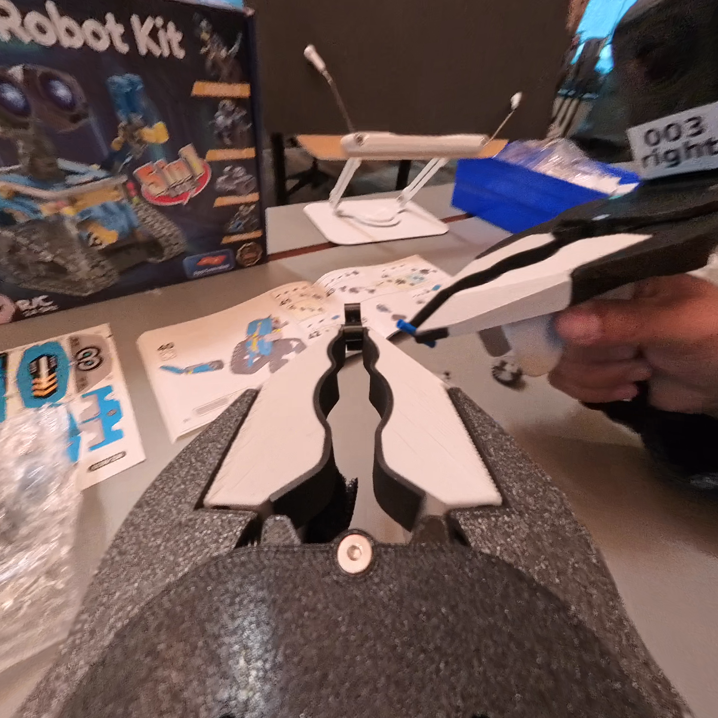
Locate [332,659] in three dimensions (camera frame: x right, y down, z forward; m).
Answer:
(-0.004, 0.041, 0.041)

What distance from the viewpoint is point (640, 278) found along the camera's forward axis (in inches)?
4.68

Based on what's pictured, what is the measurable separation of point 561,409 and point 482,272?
191 mm

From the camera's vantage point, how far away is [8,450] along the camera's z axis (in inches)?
6.38

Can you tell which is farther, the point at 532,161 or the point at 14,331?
the point at 532,161

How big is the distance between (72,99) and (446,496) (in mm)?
338

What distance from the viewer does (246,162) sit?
302mm

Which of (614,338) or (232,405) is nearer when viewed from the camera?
(232,405)

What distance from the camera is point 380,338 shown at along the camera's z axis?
0.12m

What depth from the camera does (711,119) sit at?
5.17 inches

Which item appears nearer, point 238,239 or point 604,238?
point 604,238

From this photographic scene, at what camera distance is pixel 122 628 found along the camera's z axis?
46mm

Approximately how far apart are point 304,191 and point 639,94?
2.63 metres

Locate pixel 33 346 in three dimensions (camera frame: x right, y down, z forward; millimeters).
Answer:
(-285, -11, 263)

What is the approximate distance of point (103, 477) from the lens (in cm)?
19.4

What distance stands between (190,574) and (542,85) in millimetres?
651

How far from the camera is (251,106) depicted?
27.3 centimetres
